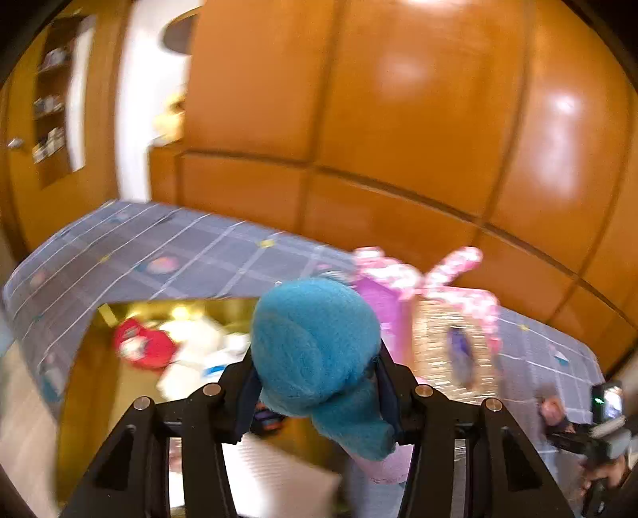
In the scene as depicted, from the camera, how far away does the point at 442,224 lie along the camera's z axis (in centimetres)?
45.7

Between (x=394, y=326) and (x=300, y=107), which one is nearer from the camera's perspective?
(x=394, y=326)

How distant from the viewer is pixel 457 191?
410 millimetres

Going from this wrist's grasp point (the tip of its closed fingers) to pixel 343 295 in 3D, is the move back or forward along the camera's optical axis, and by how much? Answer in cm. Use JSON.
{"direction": "back", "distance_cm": 2.7}

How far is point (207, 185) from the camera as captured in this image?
0.569m

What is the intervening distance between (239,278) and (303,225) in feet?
0.728

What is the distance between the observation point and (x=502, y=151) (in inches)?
12.92

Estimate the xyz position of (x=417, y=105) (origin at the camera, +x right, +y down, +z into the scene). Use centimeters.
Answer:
(18.6, -32.0, 34.3)

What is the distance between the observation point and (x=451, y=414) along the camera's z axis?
0.060 m

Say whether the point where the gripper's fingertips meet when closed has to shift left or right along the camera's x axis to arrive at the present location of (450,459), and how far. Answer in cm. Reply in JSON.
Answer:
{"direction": "right", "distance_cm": 3.4}

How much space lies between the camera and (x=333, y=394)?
9.2 centimetres

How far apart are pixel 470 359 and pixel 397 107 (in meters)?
0.429

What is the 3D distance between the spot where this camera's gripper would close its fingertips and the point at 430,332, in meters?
0.149

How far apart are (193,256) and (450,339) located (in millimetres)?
445

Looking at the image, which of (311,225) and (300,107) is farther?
(311,225)

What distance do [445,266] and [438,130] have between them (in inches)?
10.45

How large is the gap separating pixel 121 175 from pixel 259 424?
6.621 feet

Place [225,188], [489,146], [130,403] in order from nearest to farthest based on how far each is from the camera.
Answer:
[130,403], [489,146], [225,188]

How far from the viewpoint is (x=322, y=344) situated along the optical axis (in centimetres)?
8.8

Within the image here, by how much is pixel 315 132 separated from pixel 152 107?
134.6 cm

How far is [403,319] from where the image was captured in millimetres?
252

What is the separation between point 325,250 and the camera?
509mm

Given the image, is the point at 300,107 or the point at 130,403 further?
the point at 300,107

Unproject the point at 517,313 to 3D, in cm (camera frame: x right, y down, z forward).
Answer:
(51.2, 9.1, 46.6)

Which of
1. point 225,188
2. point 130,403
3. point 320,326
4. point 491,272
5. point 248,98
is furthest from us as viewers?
point 225,188

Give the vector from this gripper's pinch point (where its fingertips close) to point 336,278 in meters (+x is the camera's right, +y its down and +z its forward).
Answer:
(0.035, -0.034, 0.308)

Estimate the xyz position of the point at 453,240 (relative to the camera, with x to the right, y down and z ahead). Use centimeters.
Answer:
(29.5, -8.1, 46.9)
